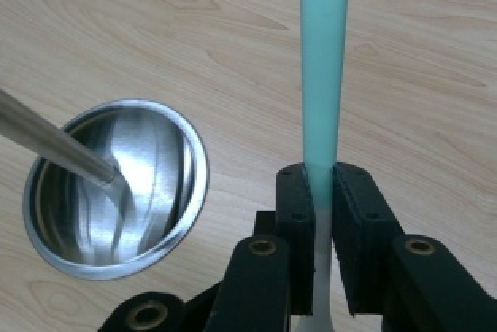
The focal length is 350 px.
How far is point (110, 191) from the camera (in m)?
0.267
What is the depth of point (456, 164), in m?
0.259
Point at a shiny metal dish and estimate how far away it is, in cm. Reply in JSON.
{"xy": [102, 240], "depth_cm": 25.4}
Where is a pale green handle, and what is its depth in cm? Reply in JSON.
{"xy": [316, 107], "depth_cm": 9.0}
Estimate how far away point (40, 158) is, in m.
0.280
